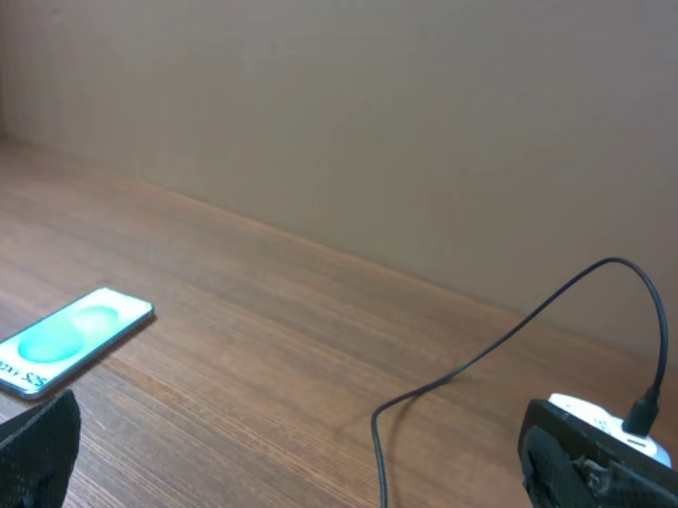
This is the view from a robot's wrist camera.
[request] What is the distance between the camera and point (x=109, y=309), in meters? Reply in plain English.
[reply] From the viewpoint of this photo, point (x=109, y=309) is 0.416 meters away.
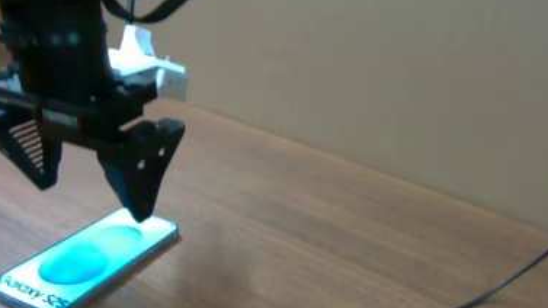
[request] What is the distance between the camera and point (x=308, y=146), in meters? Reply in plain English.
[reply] From the viewpoint of this photo, point (x=308, y=146) is 0.709 meters away.
